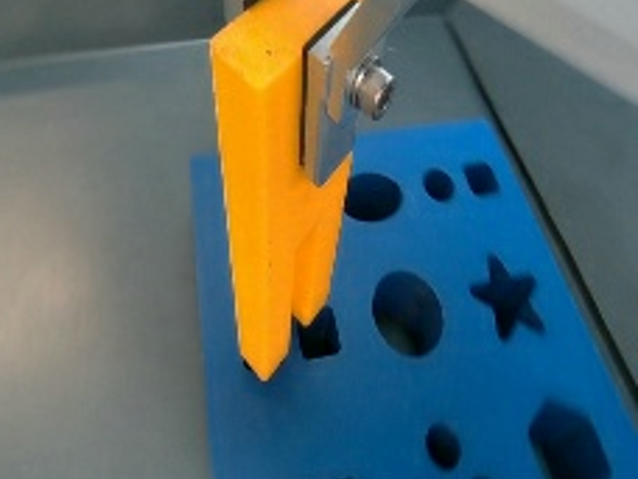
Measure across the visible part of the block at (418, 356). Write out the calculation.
True span: about 23.0 cm
Edge pixels: (204, 371), (595, 344)
Apparent span = sqrt((595 - 204)^2 + (371 - 344)^2) = 392 px
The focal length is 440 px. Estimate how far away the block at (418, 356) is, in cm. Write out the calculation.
Depth = focal length * true span / apparent span = 440 * 23.0 / 392 = 25.8 cm
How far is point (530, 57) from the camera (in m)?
0.390
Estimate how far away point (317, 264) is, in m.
0.205
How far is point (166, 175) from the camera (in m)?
0.360
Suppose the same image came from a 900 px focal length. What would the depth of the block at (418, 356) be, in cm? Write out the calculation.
Depth = focal length * true span / apparent span = 900 * 23.0 / 392 = 52.8 cm
